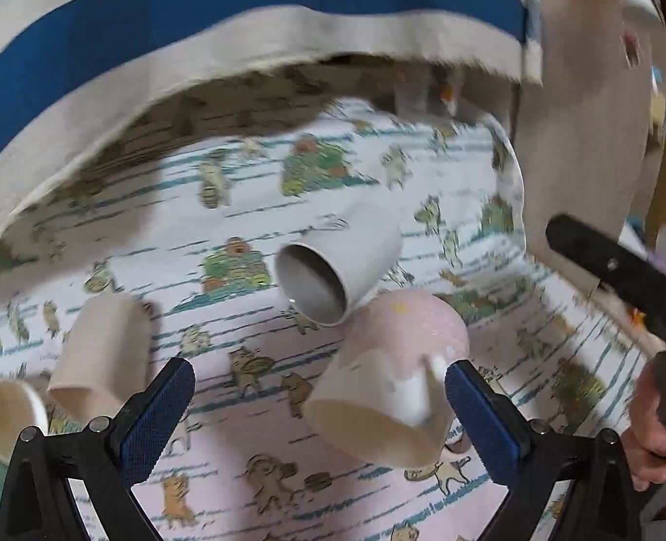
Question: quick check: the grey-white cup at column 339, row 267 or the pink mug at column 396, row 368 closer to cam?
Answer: I'd say the pink mug.

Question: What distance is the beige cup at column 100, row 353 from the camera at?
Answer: It's about 6.2in away.

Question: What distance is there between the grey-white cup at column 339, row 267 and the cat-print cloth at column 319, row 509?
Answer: About 6.7in apart.

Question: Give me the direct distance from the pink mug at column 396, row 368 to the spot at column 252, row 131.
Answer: Somewhere around 10.0in.

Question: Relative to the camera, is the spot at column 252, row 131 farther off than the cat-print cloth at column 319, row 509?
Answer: Yes

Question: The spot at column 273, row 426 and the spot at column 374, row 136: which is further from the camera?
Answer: That would be the spot at column 374, row 136.

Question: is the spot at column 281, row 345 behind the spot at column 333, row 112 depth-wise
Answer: No

